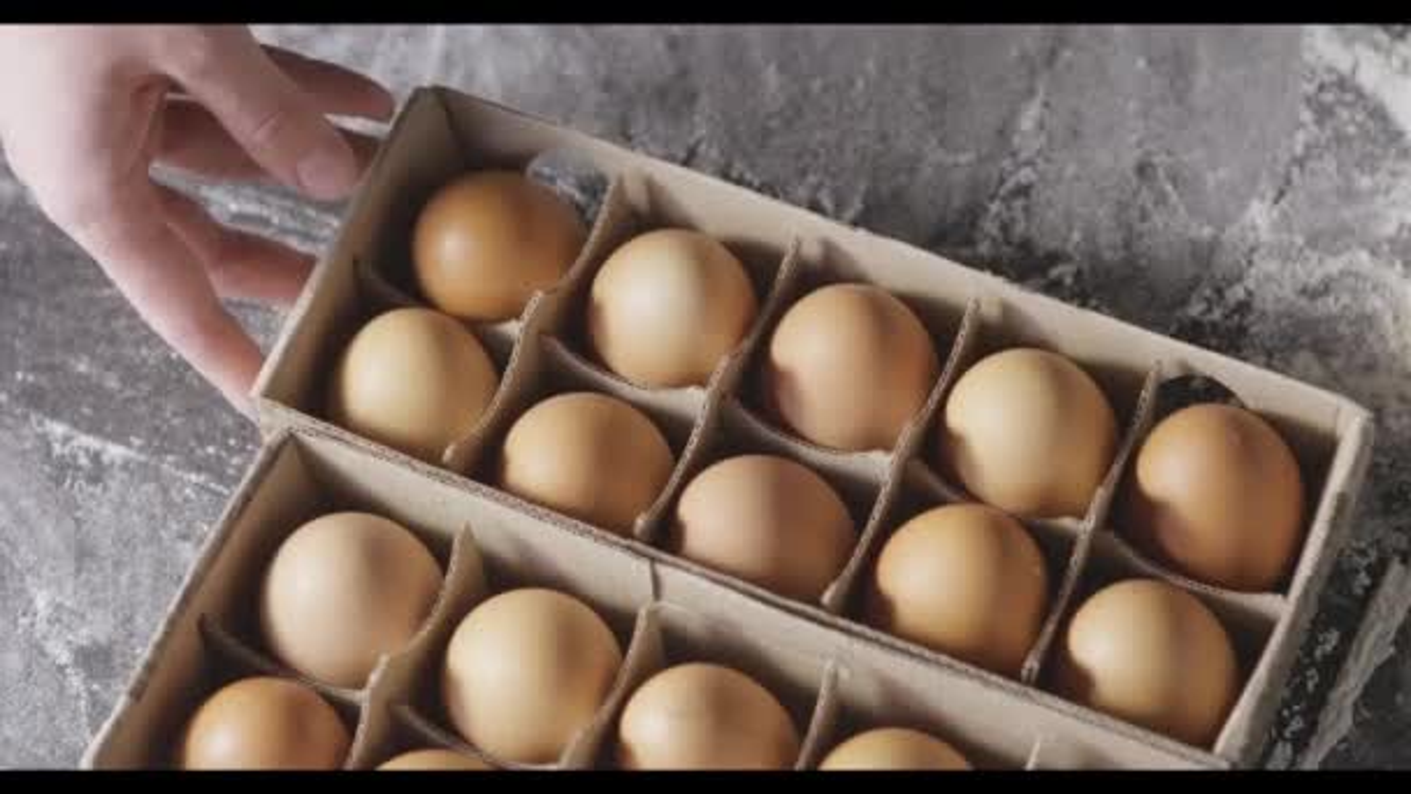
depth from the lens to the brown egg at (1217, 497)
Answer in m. 0.737
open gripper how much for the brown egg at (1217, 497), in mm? 43
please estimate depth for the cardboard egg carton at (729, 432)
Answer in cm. 77.1
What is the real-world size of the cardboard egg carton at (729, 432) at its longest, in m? 0.271
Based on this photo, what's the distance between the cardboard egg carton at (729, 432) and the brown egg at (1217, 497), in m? 0.125
